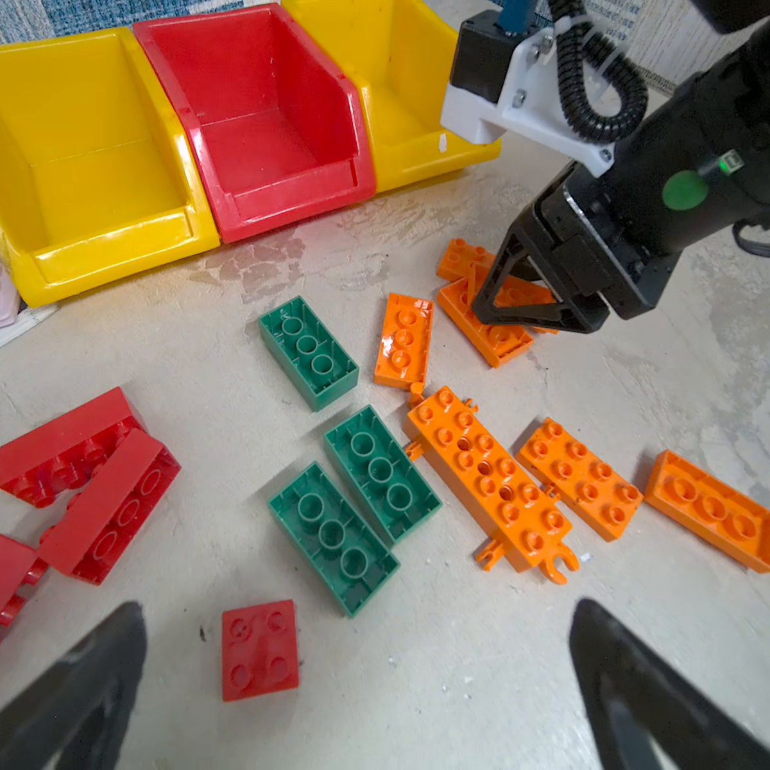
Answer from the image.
Sorting the image centre and the red bin at <262, 97> by x descending, which comes first, the centre or the object?
The centre
Hit the red bin at <262, 97> sideways toward the farthest side edge of the frame. Which way is that, right or left?
Right
